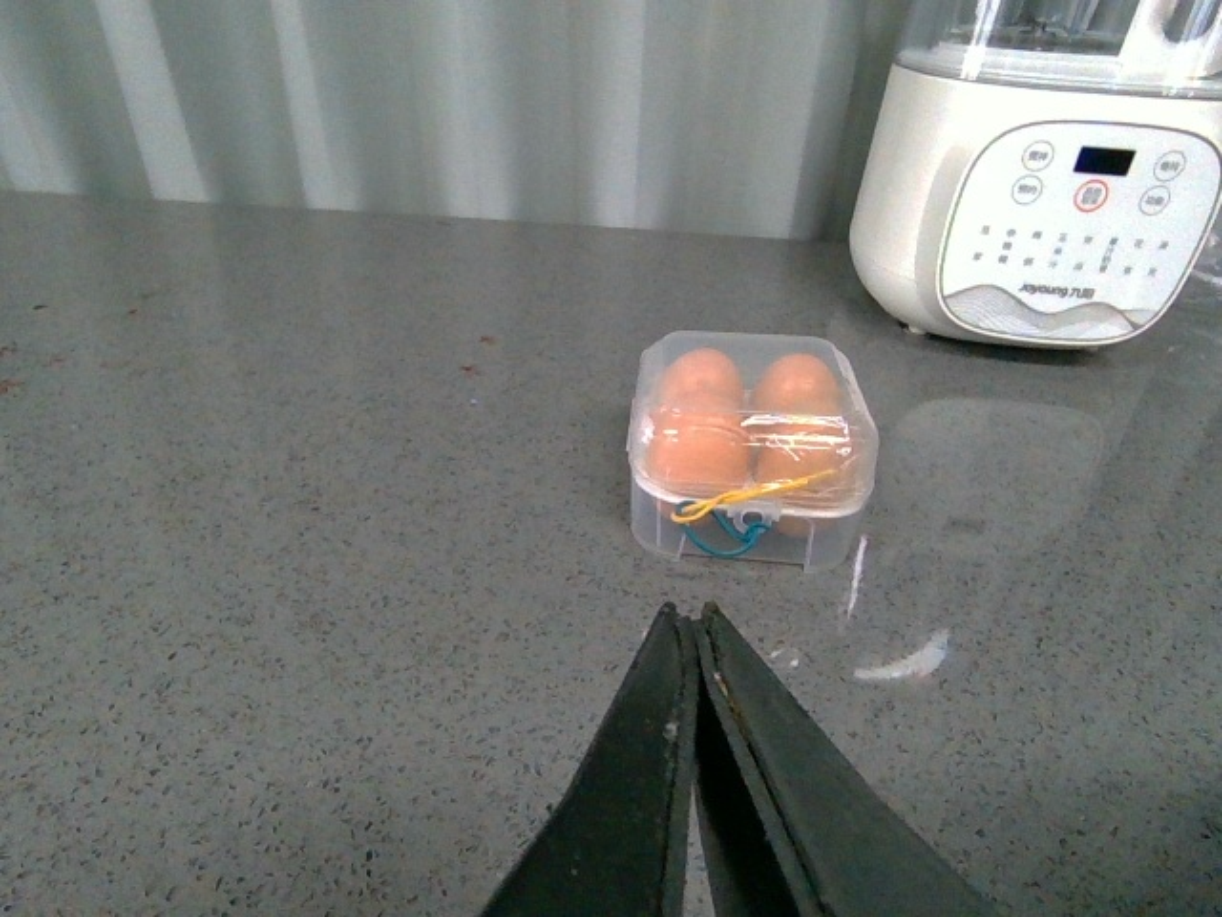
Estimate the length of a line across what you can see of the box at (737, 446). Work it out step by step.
Actual span: about 9.9 cm
Edge pixels: (629, 439), (875, 457)
Span in pixels = sqrt((875 - 629)^2 + (457 - 439)^2) = 247 px
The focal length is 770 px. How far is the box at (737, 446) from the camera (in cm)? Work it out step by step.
Distance = focal length * actual span / span in pixels = 770 * 9.9 / 247 = 30.9 cm
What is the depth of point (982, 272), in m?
0.478
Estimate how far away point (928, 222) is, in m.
0.484
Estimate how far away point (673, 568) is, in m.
0.318
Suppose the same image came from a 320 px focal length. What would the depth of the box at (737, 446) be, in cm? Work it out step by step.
Distance = focal length * actual span / span in pixels = 320 * 9.9 / 247 = 12.8 cm
